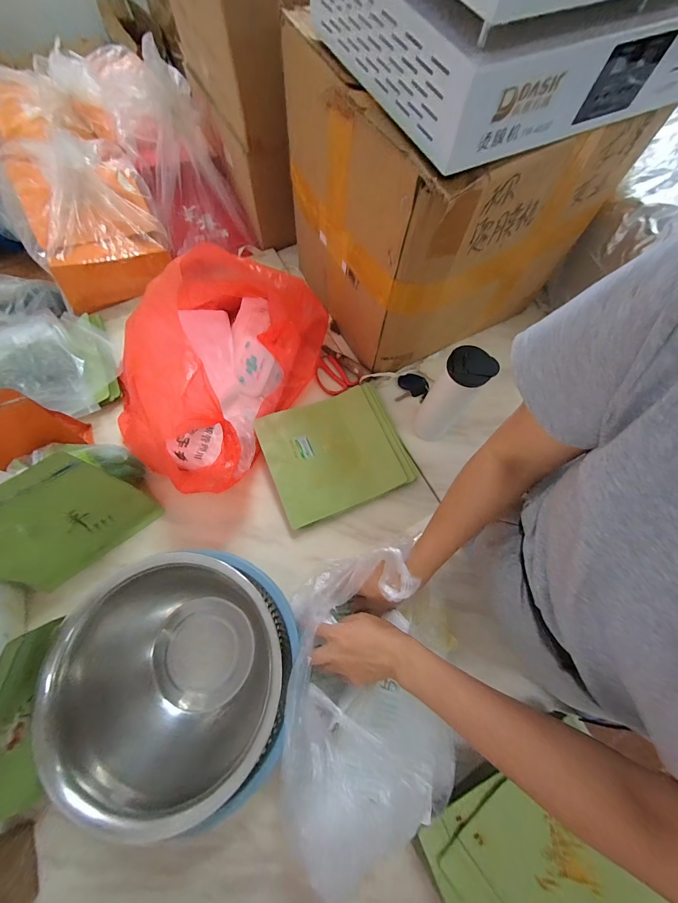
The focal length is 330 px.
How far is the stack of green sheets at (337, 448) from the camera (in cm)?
64.3
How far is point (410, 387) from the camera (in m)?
0.705
